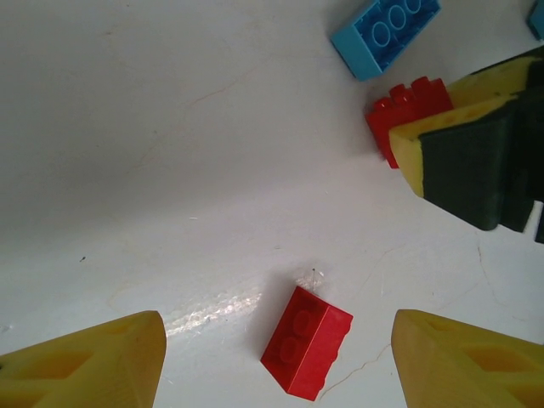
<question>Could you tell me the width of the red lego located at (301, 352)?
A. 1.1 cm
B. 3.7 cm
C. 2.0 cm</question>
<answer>B</answer>
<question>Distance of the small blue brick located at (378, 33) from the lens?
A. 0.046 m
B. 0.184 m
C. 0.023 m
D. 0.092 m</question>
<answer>B</answer>
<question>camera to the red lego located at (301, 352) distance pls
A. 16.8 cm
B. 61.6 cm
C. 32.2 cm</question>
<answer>A</answer>
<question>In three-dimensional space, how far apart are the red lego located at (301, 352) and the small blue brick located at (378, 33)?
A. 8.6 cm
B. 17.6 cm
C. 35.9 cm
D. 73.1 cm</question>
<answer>B</answer>
